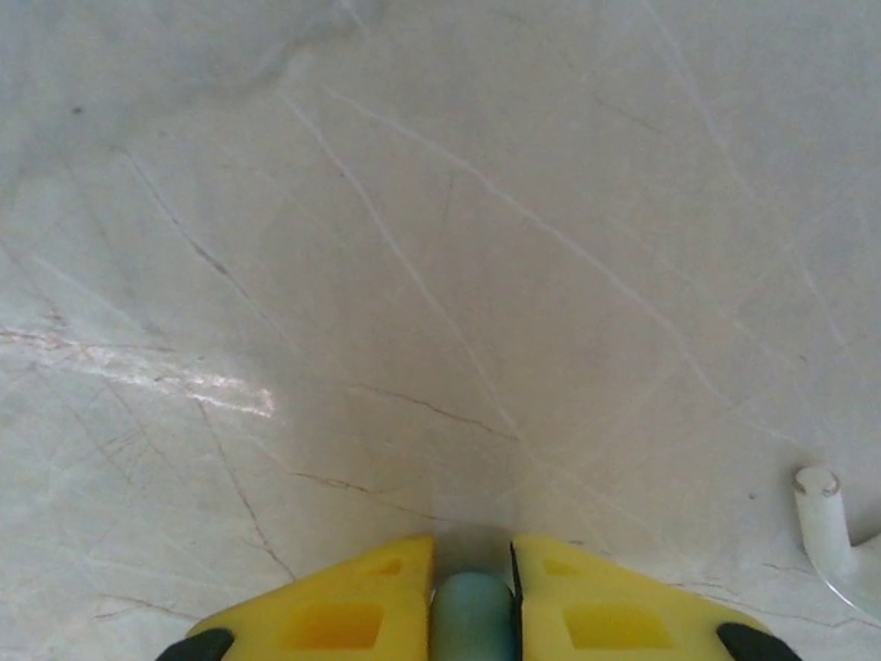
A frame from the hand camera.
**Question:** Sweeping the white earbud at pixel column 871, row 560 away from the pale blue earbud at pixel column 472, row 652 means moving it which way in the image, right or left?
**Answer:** right

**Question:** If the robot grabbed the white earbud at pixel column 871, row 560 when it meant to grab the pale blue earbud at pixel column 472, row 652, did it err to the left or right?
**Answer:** right

